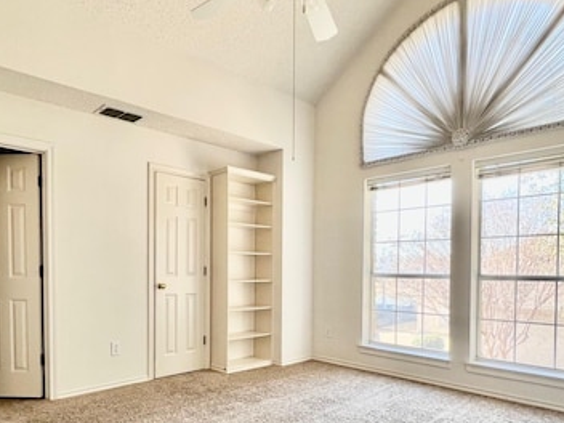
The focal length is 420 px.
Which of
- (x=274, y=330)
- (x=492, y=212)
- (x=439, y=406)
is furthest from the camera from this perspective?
(x=274, y=330)

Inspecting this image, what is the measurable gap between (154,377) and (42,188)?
2.05m

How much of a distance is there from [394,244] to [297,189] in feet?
4.19

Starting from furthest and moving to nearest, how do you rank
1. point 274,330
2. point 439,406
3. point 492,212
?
point 274,330, point 492,212, point 439,406

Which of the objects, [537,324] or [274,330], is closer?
[537,324]

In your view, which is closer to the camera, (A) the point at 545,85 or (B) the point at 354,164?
(A) the point at 545,85

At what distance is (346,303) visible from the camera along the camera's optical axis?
15.8 ft

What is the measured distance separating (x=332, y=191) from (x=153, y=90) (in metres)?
2.33

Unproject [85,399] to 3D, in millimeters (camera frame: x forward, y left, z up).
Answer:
(3196, 1663, -1589)

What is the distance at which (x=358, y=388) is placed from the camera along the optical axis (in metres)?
3.82

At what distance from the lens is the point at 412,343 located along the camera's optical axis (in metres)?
4.33

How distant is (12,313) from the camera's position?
3251 millimetres

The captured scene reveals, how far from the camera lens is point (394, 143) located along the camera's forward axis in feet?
15.3

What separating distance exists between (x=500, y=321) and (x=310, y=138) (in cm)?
286

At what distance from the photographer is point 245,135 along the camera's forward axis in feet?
15.0

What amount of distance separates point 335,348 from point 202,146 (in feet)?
8.99

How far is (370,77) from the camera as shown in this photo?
16.1 ft

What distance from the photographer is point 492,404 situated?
11.5 feet

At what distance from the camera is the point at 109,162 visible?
384 cm

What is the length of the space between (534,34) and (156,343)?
14.0ft

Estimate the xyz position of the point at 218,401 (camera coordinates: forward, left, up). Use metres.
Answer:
(3.31, 0.54, -1.61)

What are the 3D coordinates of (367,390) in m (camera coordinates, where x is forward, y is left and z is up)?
(3.78, -0.78, -1.66)

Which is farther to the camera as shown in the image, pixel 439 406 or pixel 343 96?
pixel 343 96
